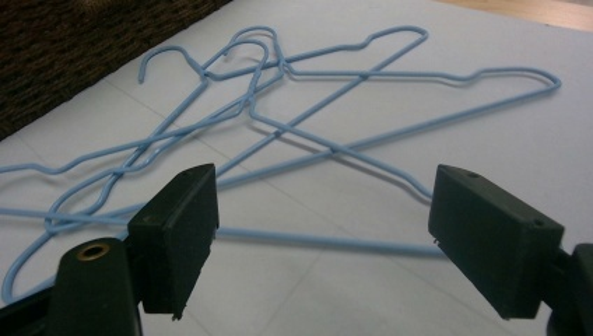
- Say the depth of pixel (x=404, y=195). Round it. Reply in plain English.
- It's about 20cm away.
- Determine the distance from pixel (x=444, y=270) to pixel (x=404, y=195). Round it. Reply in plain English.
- It's about 5cm.
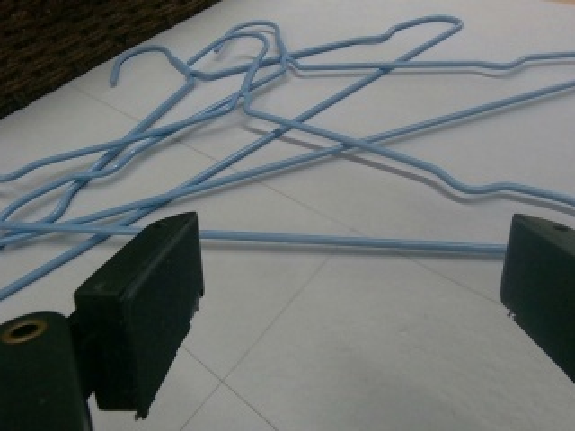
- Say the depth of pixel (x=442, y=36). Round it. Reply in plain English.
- It's about 30cm away.
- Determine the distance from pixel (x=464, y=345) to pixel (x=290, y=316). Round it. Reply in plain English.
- It's about 7cm.
